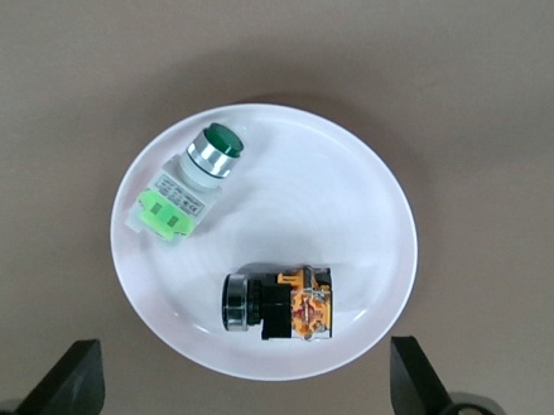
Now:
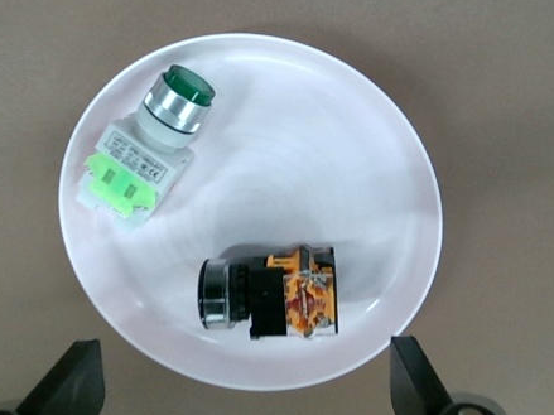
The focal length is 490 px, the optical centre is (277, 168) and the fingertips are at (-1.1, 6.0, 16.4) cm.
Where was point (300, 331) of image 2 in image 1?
[302, 334]
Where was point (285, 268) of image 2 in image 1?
[292, 284]
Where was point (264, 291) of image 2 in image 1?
[275, 303]
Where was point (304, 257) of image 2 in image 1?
[307, 276]
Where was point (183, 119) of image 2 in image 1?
[218, 166]
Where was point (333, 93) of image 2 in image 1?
[337, 151]
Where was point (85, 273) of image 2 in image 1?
[127, 281]
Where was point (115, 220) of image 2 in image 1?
[156, 240]
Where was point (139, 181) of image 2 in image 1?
[181, 213]
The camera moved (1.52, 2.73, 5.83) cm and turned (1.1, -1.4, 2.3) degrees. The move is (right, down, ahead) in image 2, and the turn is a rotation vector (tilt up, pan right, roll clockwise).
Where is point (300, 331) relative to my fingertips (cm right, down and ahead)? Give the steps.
Same point in image 1: (302, 334)
Lens distortion: small
With the camera's turn undone = (302, 334) rotated by (-1.1, 1.4, -2.3) degrees = (321, 343)
Shift in x = 321 − 300 = 21 px
Pixels from centre = 321 − 277 = 44 px
Depth = (focal length × move right − pixels from centre × move ahead) ÷ shift = (490 × 1.52 − 44 × 5.83) ÷ 21 = (744.8 − 256.52) ÷ 21 = 488.28 ÷ 21 = 23.3 cm
Right of the camera = (x − centre x) × depth ÷ focal length = (300 − 277) × 23.3 ÷ 490 = 1.1 cm
Down from the camera = (y − centre y) × depth ÷ focal length = (331 − 168) × 23.3 ÷ 490 = 7.8 cm
Offset = (right, down, depth) − fingertips = (1.1, 7.8, 23.3) − (-1.1, 6.0, 16.4) = (2.2, 1.8, 6.9) cm
Would the fingertips close on that exact spot? no
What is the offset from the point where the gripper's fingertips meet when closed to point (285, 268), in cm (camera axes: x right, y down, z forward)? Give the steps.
Same point in image 1: (292, 284)
Lens distortion: small
With the camera's turn undone = (292, 284) rotated by (-1.1, 1.4, -2.3) degrees = (309, 293)
Shift in y = 293 − 268 = 25 px
Pixels from centre = 293 − 168 = 125 px
Depth = (focal length × move down − pixels from centre × move ahead) ÷ shift = (490 × 2.73 − 125 × 5.83) ÷ 25 = (1337.7 − 728.75) ÷ 25 = 608.95 ÷ 25 = 24.4 cm
Right of the camera = (x − centre x) × depth ÷ focal length = (285 − 277) × 24.4 ÷ 490 = 0.4 cm
Down from the camera = (y − centre y) × depth ÷ focal length = (268 − 168) × 24.4 ÷ 490 = 5.0 cm
Offset = (right, down, depth) − fingertips = (0.4, 5.0, 24.4) − (-1.1, 6.0, 16.4) = (1.5, -1.0, 8.0) cm
Would the fingertips close on that exact spot? no
